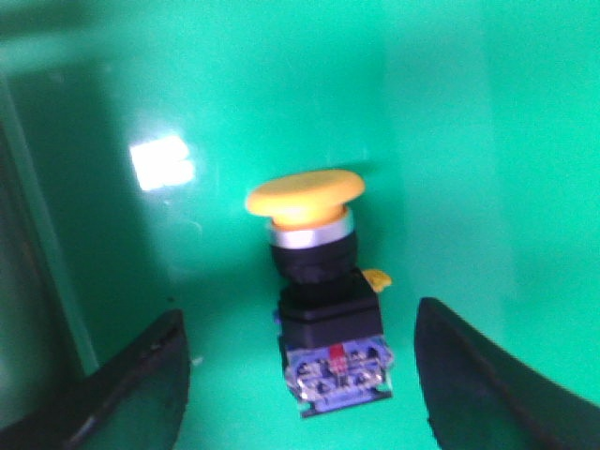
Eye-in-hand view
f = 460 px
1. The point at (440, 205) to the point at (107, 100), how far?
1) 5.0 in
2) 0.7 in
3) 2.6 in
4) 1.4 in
1
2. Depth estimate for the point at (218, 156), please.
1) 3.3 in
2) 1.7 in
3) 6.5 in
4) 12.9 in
3
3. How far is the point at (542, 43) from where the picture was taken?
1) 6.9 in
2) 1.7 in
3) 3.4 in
1
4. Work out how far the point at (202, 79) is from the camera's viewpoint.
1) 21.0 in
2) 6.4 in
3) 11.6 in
2
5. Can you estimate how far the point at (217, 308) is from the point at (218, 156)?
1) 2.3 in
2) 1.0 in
1
